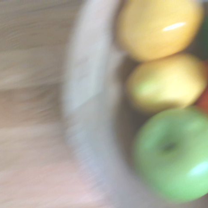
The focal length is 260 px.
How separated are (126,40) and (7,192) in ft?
0.766

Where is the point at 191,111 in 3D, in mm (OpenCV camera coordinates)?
(77, 7, 234)

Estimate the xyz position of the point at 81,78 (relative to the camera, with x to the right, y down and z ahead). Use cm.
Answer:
(-2.1, -2.4, 25.2)

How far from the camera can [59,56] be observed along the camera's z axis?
13.79 inches

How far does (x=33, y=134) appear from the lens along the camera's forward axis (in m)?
0.337

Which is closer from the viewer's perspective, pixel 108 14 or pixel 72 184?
pixel 108 14

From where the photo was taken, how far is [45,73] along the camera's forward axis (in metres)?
0.348

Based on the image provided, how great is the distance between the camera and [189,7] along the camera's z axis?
0.767 ft

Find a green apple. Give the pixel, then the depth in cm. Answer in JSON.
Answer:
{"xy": [180, 154], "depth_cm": 21.6}

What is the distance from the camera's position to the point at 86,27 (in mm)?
246

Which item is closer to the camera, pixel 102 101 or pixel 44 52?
pixel 102 101

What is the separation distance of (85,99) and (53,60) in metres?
0.118

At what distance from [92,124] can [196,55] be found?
145mm

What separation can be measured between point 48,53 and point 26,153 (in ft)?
0.437

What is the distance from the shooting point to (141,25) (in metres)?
0.233

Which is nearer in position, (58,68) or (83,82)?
(83,82)

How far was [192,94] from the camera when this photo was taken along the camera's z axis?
0.813 ft

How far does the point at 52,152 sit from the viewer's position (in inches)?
13.11
